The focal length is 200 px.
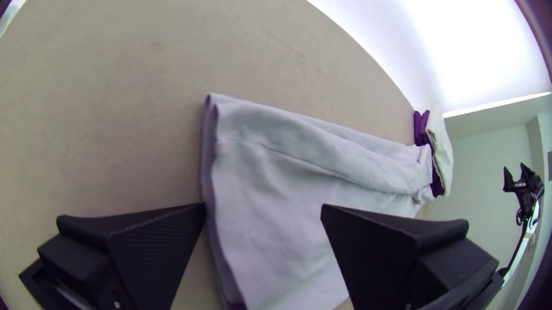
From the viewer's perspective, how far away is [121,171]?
0.088 metres

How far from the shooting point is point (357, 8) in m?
0.281

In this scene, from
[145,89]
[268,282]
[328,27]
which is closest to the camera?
[145,89]

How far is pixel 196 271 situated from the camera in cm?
10.5

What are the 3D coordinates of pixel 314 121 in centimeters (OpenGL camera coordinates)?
(4.5, 3.2, -16.4)

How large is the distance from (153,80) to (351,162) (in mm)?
172

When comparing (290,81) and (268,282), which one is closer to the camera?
(268,282)

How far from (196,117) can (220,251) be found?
8.3 cm

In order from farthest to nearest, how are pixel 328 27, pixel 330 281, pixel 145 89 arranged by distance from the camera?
pixel 328 27, pixel 330 281, pixel 145 89

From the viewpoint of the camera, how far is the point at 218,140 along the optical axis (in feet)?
0.380

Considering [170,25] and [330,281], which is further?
[330,281]

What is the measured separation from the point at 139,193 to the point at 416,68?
72.5cm

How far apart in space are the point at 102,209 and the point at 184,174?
5.4 cm

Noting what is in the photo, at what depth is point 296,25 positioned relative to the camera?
0.192 meters

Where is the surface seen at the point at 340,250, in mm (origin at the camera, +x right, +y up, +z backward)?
(38, -44, -83)

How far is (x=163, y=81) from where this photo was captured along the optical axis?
0.347 feet

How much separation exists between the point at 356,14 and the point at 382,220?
42.8cm

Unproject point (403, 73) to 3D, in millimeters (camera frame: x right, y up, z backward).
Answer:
(458, 277, -479)

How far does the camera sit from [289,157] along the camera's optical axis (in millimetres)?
143

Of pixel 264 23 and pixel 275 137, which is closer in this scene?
pixel 275 137

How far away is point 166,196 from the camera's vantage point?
0.102m

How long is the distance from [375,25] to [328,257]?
0.464 metres

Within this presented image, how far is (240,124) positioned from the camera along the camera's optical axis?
0.407 feet
